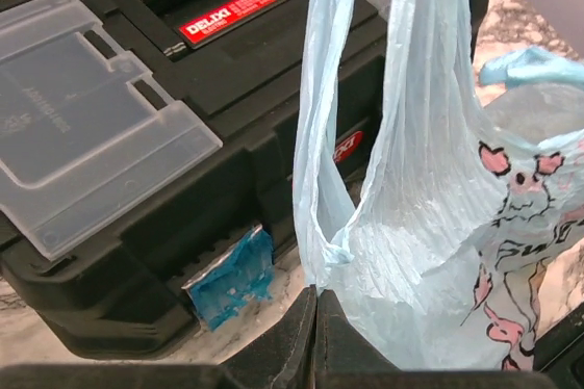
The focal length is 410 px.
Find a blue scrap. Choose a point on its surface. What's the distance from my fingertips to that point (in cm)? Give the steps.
Where the fingertips would meet: at (318, 299), depth ≈ 14.9 cm
Blue scrap: at (242, 279), depth ≈ 28.7 cm
Ahead = object depth - fingertip depth = 28.7 - 14.9 = 13.8 cm
Right of the fingertips ≈ -6.0 cm
Down from the fingertips ≈ 0.3 cm
Straight-line distance = √(ahead² + right² + down²) = √(13.8² + (-6.0)² + 0.3²) = 15.1 cm
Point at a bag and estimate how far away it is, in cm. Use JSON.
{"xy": [539, 196], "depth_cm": 24.1}
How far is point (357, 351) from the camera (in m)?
0.089
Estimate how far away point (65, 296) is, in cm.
18.9
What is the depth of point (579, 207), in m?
0.258
